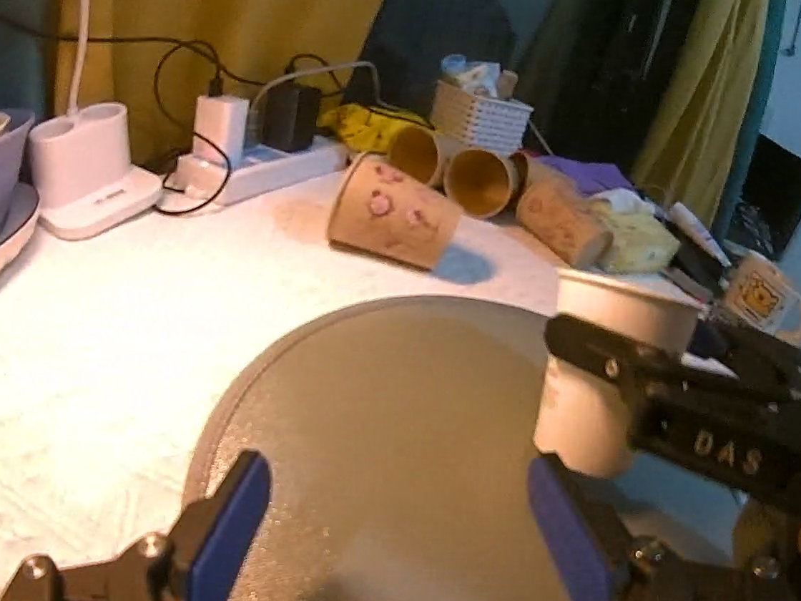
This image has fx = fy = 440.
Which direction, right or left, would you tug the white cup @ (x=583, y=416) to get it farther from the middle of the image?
right
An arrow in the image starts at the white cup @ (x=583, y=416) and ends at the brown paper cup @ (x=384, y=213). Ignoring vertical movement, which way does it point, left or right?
left
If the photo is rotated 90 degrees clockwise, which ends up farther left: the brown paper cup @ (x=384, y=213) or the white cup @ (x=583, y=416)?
the white cup
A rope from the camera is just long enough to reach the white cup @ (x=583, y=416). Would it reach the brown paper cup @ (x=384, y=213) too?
no
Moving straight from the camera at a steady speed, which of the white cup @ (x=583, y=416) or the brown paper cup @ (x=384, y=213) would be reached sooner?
the white cup
